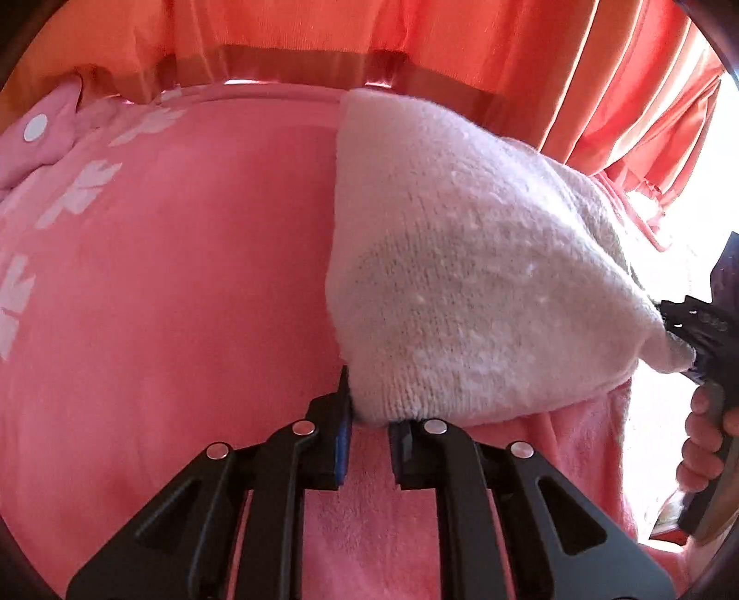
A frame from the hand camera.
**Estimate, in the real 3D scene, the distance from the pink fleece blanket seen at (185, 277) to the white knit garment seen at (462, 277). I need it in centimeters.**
14.3 centimeters

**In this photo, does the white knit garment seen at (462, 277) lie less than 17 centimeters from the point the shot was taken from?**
yes

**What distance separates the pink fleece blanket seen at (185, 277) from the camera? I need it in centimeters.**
13.6 centimeters

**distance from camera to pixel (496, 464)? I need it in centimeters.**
6.6 centimeters

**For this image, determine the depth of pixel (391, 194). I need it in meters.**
0.103 meters

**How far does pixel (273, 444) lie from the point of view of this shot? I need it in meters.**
0.068 meters

